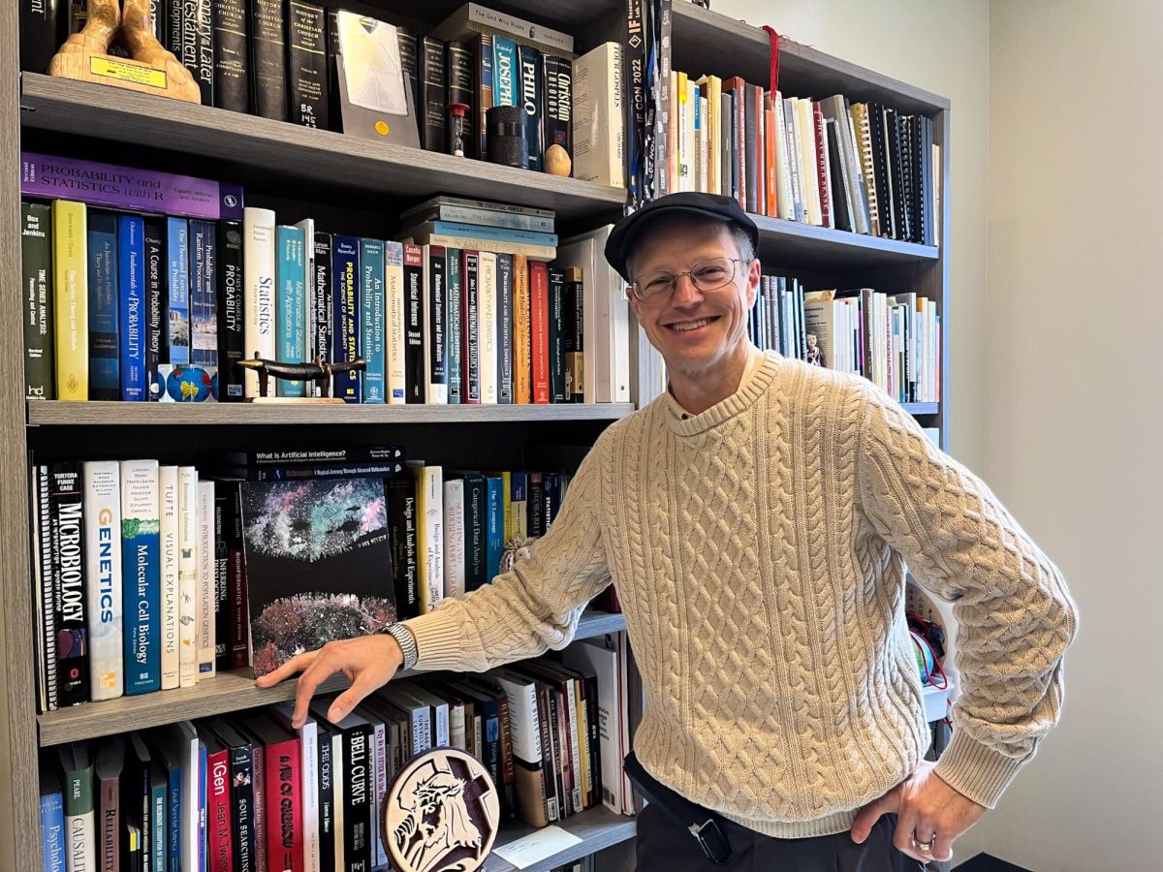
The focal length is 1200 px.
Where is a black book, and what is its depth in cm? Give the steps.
Pixel: (70, 581)
Edge pixels: (63, 463), (72, 704)
Span in the image = sqrt((72 - 63)^2 + (704 - 463)^2) = 241 px
True span ≈ 27.6 cm
Depth = focal length * true span / span in the image = 1200 * 27.6 / 241 = 137.4 cm
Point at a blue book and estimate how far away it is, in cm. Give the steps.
Pixel: (140, 575)
Edge pixels: (138, 460), (144, 691)
Span in the image = sqrt((144 - 138)^2 + (691 - 460)^2) = 231 px
True span ≈ 27.2 cm
Depth = focal length * true span / span in the image = 1200 * 27.2 / 231 = 141.3 cm
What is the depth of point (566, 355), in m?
1.79
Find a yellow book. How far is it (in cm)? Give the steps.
Pixel: (71, 297)
Edge pixels: (66, 200), (74, 397)
Span in the image = sqrt((74 - 66)^2 + (397 - 200)^2) = 197 px
True span ≈ 22.6 cm
Depth = focal length * true span / span in the image = 1200 * 22.6 / 197 = 137.7 cm
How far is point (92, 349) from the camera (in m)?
1.39
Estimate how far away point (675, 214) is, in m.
1.48
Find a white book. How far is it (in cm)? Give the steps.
Pixel: (103, 579)
Edge pixels: (100, 460), (107, 698)
Span in the image = sqrt((107 - 100)^2 + (698 - 460)^2) = 238 px
True span ≈ 27.5 cm
Depth = focal length * true span / span in the image = 1200 * 27.5 / 238 = 138.7 cm
